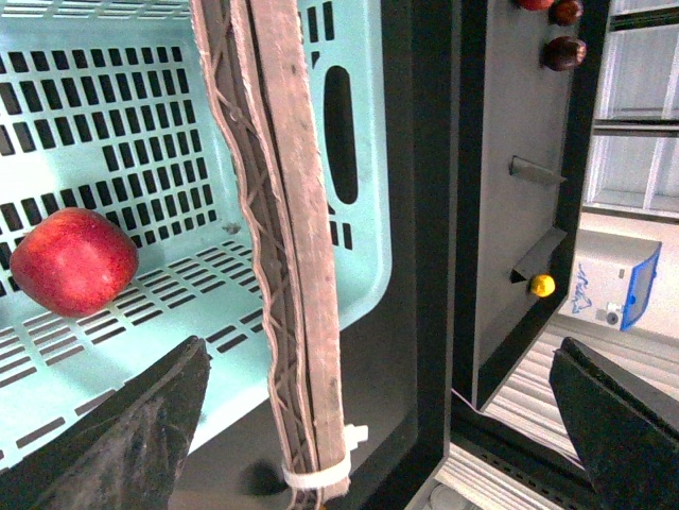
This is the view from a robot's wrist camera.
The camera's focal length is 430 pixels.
[INFO] range to the point at (470, 395) (cm): 99.3
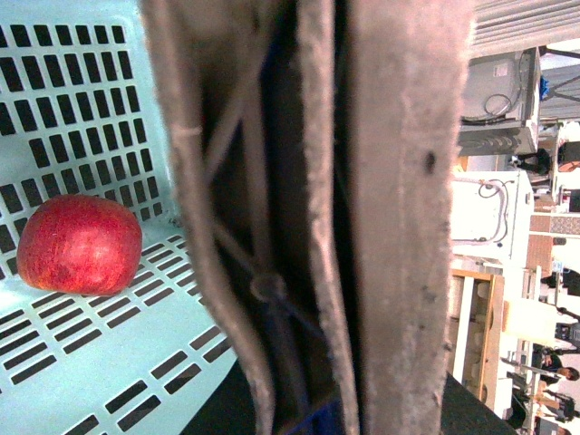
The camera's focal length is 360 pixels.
[INFO] range to the point at (73, 208) (cm): 24.7
